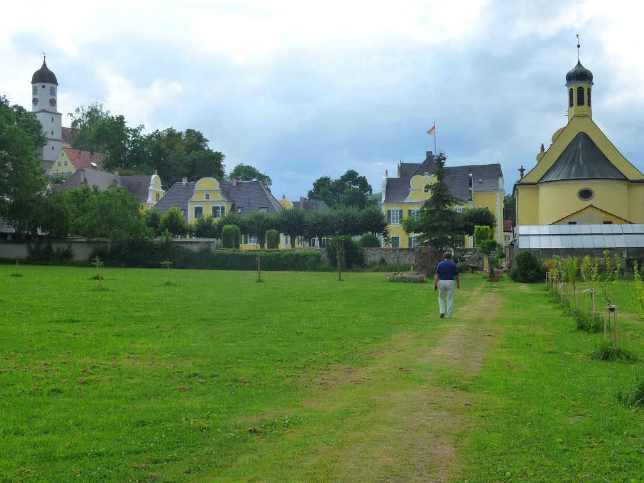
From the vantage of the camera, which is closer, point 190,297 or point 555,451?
point 555,451

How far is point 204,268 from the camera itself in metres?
50.0

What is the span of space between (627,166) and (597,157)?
3.89 meters

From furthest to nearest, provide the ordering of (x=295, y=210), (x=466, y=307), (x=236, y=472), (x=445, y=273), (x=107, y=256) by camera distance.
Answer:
(x=295, y=210) > (x=107, y=256) > (x=466, y=307) > (x=445, y=273) > (x=236, y=472)

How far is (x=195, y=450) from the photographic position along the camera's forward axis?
257 inches

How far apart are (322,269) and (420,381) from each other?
3855 cm

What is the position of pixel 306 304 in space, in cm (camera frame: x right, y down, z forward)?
(-52, 211, 2050)

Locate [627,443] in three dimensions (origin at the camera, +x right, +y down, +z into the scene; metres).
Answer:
(3.40, 2.25, 6.82)

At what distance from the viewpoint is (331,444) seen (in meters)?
6.79

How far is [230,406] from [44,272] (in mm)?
31167

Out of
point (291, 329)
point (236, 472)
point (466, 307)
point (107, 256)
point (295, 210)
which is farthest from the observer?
point (295, 210)

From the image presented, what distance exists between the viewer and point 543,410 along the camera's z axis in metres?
8.09

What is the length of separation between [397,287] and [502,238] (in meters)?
45.3

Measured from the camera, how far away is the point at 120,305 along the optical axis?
18.0m

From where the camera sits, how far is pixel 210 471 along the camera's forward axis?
19.8 feet

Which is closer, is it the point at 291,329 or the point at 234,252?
the point at 291,329

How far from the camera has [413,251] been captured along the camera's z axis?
47.5 m

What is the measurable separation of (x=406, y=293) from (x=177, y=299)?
32.7 feet

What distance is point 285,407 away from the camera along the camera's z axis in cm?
828

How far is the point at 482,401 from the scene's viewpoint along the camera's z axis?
859 centimetres

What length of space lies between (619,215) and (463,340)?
36434 millimetres

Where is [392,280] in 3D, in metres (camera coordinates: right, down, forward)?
(3.90, 2.15, 34.12)

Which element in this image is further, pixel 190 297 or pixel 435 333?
pixel 190 297
